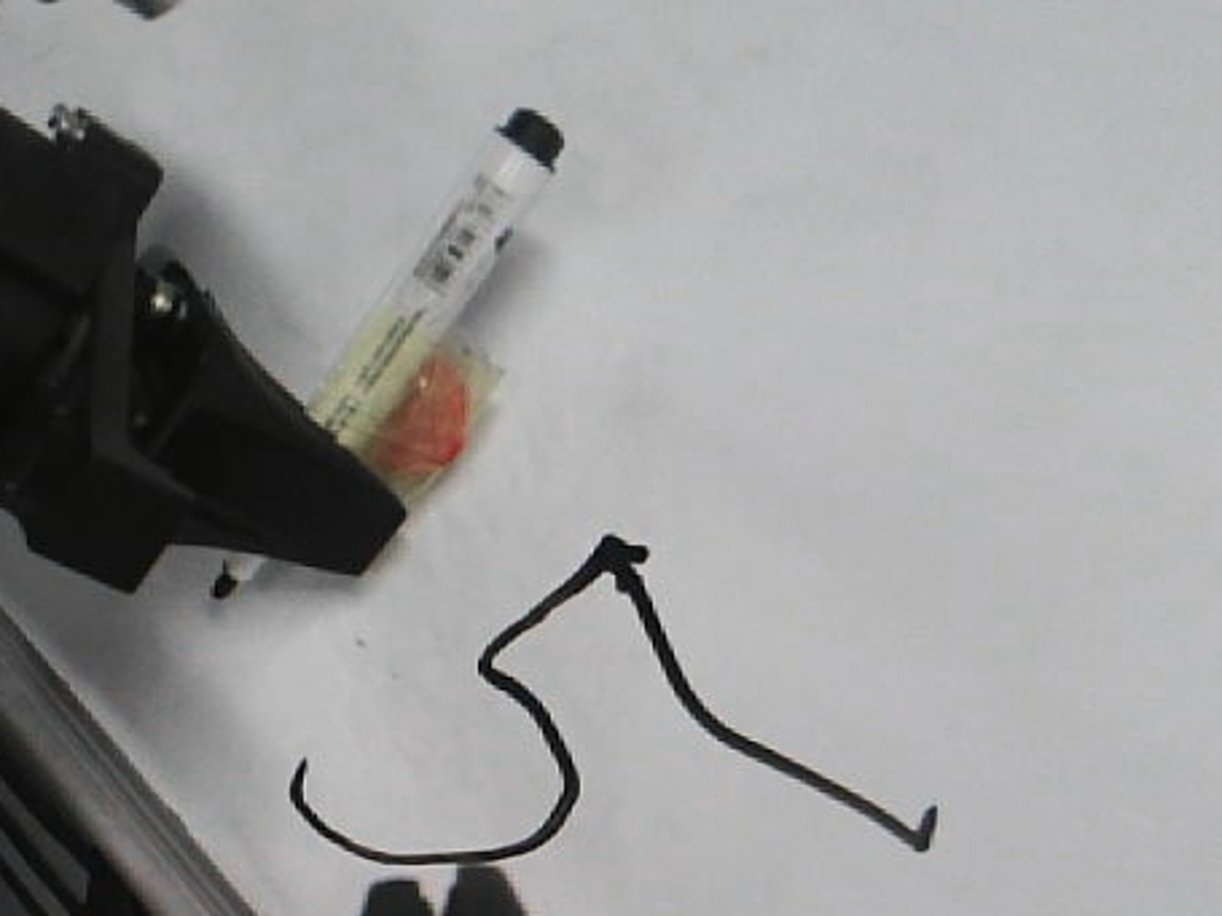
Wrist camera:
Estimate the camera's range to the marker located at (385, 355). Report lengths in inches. roughly 12 in
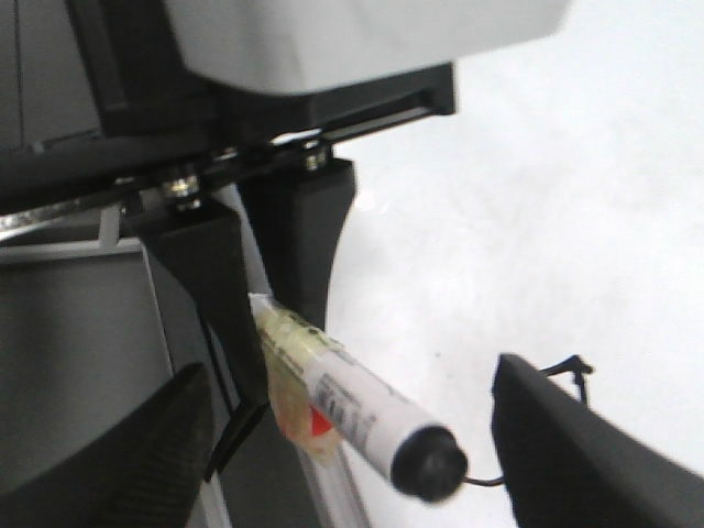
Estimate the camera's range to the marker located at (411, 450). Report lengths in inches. roughly 4 in
